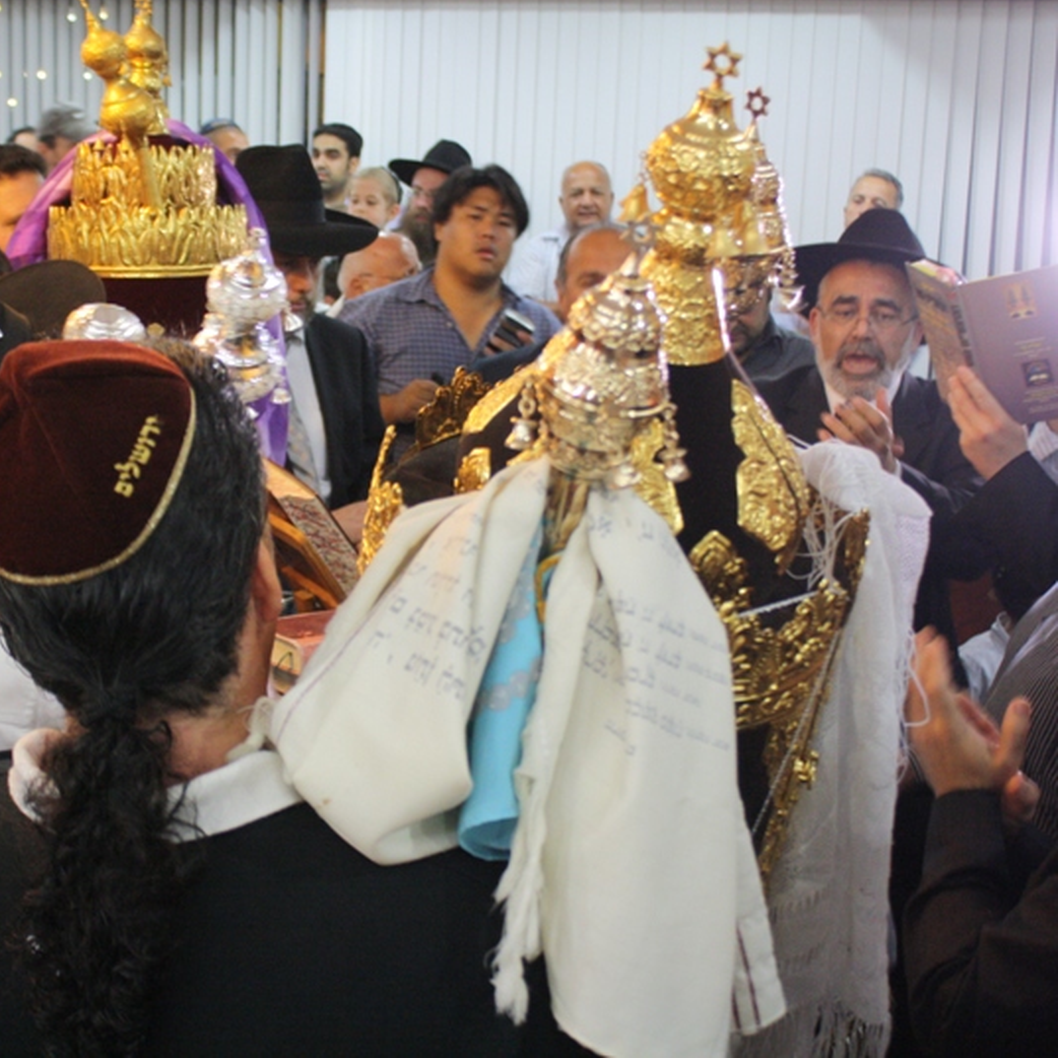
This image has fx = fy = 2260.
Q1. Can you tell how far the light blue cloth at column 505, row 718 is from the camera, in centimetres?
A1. 146.5 centimetres.

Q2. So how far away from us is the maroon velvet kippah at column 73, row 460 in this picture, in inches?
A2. 59.7 inches.

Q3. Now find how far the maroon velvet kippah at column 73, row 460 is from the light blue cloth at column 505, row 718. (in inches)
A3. 13.1 inches.

